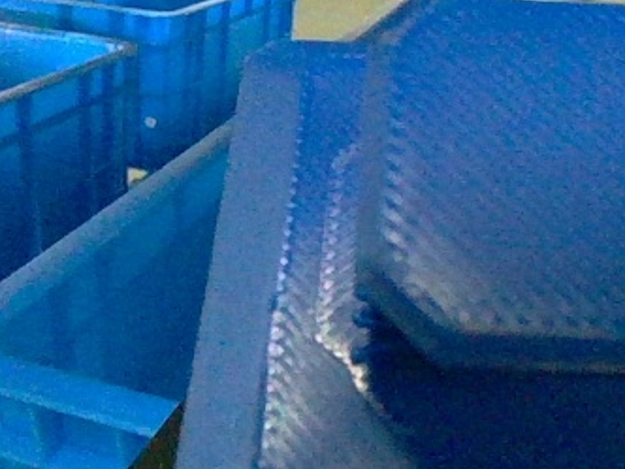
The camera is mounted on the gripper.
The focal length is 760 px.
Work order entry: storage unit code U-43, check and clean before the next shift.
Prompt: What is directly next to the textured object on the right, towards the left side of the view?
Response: Blue plastic bins

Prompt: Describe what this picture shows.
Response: A blurry close-up of a blue object with a textured, woven-looking surface fills the right side, with several blue plastic bins to its left and behind it.

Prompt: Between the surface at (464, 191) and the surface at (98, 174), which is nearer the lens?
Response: surface at (464, 191)

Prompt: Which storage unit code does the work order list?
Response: U-43

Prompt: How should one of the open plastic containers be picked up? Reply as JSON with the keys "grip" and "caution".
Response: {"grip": "hold it firmly by the rim", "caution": "keep it level so any contents do not spill"}

